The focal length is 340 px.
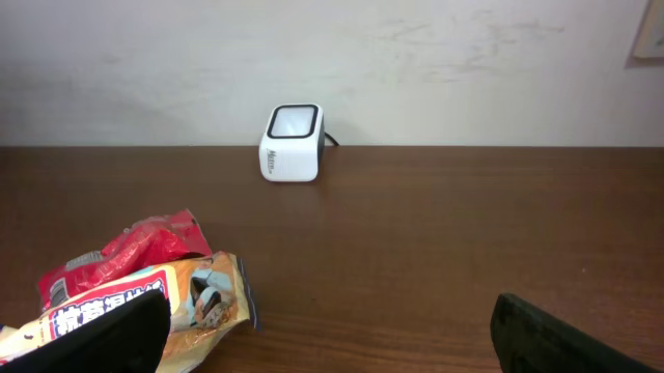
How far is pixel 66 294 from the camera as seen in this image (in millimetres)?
283

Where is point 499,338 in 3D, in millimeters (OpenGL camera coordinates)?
(46, -42, -91)

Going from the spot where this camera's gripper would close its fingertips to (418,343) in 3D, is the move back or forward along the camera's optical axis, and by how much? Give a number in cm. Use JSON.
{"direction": "forward", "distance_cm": 17.6}

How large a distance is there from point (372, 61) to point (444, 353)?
452 mm

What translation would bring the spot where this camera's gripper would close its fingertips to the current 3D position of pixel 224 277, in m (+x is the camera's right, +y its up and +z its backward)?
(-0.088, -0.043, -0.188)

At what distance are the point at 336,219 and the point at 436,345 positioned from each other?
0.200 m

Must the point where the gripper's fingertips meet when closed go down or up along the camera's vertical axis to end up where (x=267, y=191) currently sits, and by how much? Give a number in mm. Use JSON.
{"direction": "up", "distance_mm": 26}

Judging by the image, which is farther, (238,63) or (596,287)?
(238,63)

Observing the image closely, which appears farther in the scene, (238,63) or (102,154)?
(102,154)

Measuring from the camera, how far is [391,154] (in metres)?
0.593

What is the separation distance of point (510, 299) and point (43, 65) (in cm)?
88.8

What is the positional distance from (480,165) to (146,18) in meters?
0.622

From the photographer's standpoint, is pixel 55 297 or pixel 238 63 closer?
pixel 55 297

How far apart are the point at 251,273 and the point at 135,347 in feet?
0.930

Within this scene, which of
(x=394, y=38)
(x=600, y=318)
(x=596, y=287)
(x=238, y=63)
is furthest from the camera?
(x=238, y=63)

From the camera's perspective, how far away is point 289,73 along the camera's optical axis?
0.593 meters

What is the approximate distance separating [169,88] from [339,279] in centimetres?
52.4

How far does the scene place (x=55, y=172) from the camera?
62.9cm

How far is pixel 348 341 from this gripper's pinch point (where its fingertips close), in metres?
0.206

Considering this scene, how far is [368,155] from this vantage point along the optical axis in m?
0.595

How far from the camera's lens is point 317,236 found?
0.404 metres

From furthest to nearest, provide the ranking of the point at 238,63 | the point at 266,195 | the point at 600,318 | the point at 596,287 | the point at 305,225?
the point at 238,63 > the point at 266,195 > the point at 305,225 > the point at 596,287 > the point at 600,318

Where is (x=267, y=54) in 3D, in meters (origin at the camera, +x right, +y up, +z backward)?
(-0.107, 0.227, -0.583)

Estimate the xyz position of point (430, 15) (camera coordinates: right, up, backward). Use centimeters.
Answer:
(15.5, 26.1, -51.2)

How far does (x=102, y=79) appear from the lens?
660 millimetres

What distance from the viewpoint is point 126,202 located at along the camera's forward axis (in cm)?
50.9

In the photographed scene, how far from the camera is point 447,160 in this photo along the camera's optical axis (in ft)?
1.826
